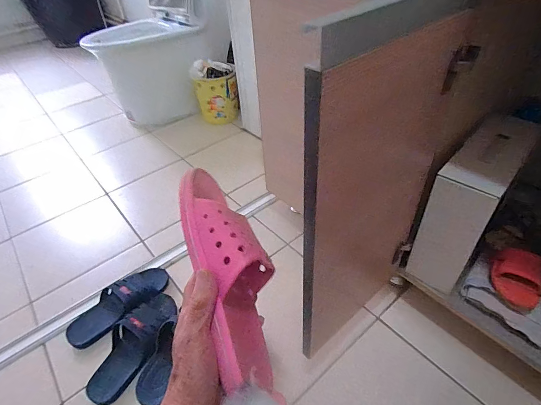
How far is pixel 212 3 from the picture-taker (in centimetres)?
145.4

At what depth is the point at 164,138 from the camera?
1.625 metres

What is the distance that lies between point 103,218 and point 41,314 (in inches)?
21.51

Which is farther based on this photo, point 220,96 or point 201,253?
point 220,96

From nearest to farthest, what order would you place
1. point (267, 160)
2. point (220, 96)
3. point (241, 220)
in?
point (241, 220) < point (267, 160) < point (220, 96)

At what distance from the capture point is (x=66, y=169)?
1535 mm

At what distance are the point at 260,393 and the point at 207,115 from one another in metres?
1.459

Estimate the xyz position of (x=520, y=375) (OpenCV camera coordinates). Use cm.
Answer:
(52.1, 36.2, 69.1)

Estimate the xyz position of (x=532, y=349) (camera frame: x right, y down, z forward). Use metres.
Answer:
(0.487, 0.273, 0.616)

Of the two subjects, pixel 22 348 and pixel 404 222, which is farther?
pixel 22 348

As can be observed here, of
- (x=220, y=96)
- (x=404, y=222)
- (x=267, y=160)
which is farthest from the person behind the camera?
(x=220, y=96)

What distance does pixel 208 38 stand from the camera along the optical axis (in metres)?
1.563

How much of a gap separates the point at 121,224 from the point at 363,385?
1165 millimetres

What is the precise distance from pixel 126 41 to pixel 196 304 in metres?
1.546

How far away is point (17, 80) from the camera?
80.04 inches

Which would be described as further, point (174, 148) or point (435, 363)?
point (174, 148)

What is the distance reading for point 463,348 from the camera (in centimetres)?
74.8

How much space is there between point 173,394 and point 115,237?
127.6 cm

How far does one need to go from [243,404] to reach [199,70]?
1.430m

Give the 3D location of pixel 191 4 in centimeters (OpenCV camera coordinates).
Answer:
(-34.4, -86.0, 143.5)

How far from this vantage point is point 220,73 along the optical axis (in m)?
1.477

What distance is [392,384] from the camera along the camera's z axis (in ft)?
2.356

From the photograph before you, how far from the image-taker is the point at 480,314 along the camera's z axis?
0.676 meters
